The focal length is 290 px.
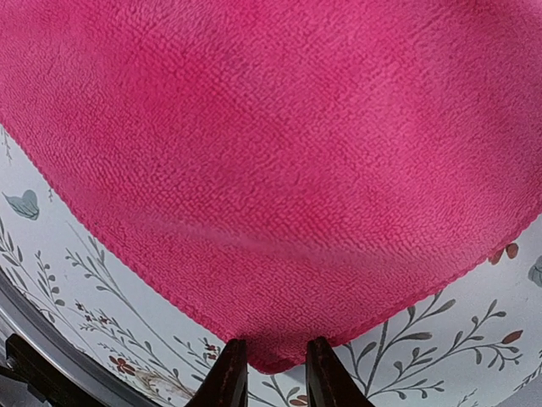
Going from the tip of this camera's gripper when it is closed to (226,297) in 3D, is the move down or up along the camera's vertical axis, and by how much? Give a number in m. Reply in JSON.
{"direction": "up", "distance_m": 0.022}

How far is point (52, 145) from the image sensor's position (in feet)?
0.25

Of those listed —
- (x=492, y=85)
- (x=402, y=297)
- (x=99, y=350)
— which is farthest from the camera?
(x=99, y=350)

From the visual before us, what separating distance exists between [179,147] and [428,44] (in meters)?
0.07

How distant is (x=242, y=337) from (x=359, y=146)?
0.244ft

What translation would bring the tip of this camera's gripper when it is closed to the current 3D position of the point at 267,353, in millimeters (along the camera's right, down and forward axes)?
(-3, 3, 2)

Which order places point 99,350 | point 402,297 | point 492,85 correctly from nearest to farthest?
1. point 492,85
2. point 402,297
3. point 99,350

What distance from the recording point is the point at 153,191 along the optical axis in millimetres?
77

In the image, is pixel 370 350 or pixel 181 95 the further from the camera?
pixel 370 350

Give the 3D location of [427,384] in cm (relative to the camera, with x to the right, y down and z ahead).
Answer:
(6.9, 8.1, 9.8)

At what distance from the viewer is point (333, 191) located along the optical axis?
0.235 feet

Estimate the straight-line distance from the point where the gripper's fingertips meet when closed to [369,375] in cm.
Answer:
4.2

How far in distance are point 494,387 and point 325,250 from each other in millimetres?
134

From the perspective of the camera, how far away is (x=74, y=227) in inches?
3.50

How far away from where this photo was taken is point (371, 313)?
84 mm

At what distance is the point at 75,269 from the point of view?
96 millimetres

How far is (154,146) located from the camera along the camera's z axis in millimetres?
72

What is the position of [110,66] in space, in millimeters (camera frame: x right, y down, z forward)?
(-45, -37, 65)

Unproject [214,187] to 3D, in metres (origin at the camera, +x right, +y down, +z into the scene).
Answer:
(-0.015, -0.004, 0.075)

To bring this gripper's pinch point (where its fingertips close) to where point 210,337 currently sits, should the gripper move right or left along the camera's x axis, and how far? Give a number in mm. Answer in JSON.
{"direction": "left", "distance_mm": 25}

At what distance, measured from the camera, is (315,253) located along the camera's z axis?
78 mm

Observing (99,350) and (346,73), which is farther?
(99,350)

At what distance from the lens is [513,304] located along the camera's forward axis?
0.08 m

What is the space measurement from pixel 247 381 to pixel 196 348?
0.03 meters

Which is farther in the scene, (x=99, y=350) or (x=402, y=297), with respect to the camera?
(x=99, y=350)

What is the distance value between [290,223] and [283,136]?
2.3 cm

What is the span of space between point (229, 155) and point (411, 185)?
0.05 metres
